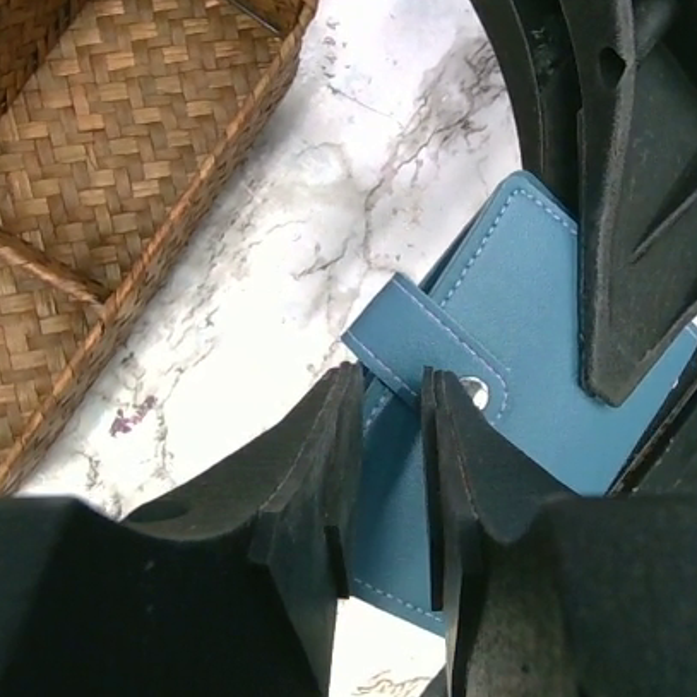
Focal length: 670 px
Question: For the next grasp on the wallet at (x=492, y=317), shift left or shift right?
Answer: From what I can see, right.

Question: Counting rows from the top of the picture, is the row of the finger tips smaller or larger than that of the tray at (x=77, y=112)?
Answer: The row number is larger for the finger tips.

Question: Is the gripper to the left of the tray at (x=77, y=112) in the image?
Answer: no

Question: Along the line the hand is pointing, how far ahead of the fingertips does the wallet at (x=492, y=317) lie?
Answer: About 1.8 centimetres.

